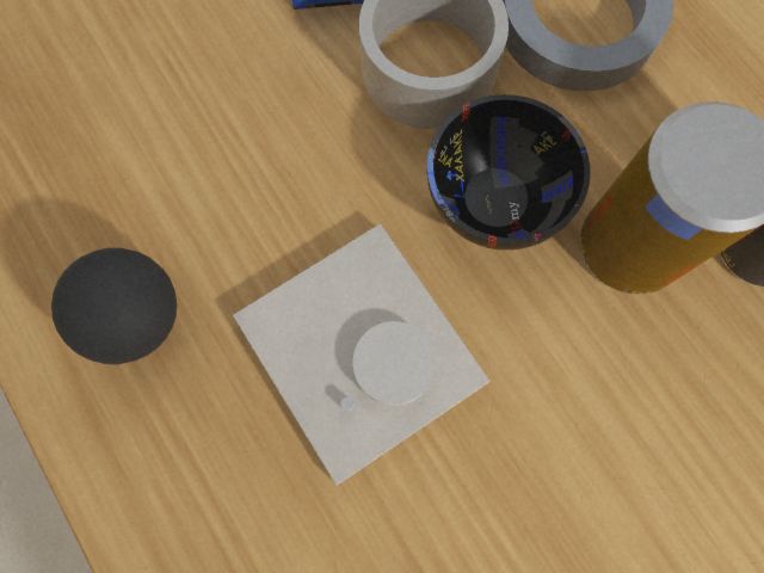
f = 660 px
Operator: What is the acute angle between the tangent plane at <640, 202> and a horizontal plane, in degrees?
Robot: 90
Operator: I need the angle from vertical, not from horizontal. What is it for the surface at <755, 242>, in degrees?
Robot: 0
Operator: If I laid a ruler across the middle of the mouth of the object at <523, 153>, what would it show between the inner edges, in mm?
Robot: 87
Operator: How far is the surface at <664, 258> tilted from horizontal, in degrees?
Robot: 90
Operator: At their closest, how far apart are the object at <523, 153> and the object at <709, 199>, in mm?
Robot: 10
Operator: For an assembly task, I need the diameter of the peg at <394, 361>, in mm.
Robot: 47
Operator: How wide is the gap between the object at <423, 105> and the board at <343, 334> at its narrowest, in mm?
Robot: 77
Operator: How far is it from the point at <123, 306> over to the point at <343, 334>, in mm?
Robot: 123
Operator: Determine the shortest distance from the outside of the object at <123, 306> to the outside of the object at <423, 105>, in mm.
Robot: 175
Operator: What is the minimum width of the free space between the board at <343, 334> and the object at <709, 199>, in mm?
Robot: 94
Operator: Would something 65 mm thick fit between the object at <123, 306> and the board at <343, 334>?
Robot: no
